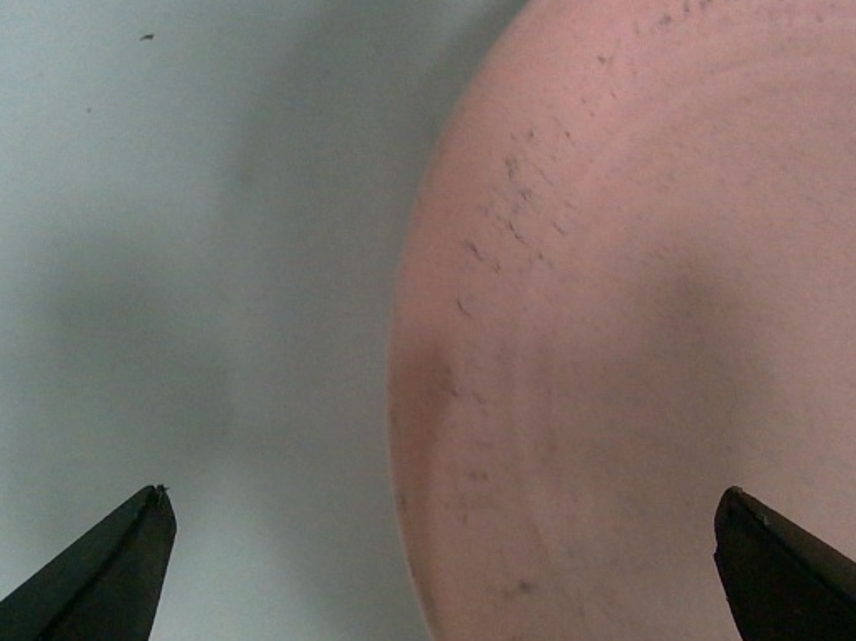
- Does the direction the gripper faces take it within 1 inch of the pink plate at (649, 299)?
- no
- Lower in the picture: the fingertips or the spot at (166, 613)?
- the spot at (166, 613)
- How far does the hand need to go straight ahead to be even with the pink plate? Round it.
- 2 inches
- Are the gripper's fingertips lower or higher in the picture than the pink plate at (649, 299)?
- lower
